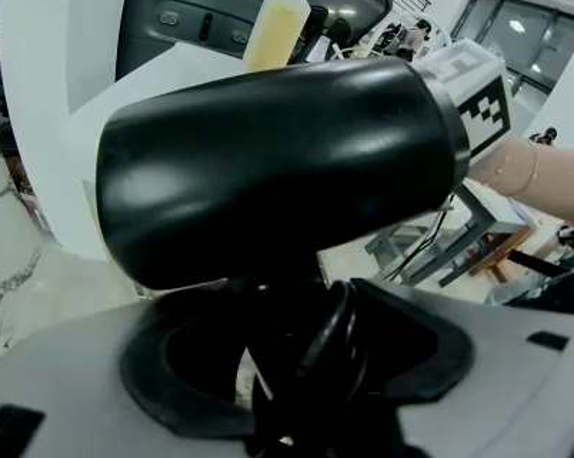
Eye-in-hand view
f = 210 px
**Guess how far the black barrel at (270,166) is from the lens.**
about 5.8 cm

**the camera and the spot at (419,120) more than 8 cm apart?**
no

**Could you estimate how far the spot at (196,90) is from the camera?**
about 5.9 cm

